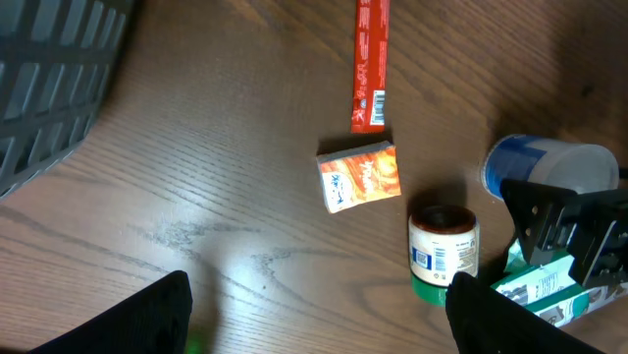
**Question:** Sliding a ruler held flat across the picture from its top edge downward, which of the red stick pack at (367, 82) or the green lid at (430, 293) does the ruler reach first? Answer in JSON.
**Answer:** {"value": "the red stick pack"}

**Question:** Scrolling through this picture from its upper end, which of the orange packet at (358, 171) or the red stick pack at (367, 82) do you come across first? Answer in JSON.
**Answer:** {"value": "the red stick pack"}

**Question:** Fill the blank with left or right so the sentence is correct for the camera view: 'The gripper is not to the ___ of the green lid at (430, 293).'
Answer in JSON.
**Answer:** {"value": "right"}

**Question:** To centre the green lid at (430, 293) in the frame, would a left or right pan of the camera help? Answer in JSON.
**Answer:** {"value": "right"}

